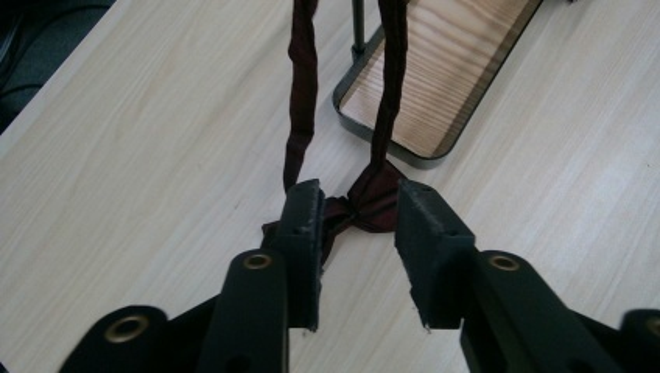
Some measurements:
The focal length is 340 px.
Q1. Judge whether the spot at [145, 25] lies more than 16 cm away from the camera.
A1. Yes.

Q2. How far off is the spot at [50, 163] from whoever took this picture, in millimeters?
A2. Around 320 mm.

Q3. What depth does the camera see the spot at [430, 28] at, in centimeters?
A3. Around 28.2 cm.

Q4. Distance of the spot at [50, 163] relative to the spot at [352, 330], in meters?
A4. Around 0.320 m.

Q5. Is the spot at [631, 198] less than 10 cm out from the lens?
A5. No.

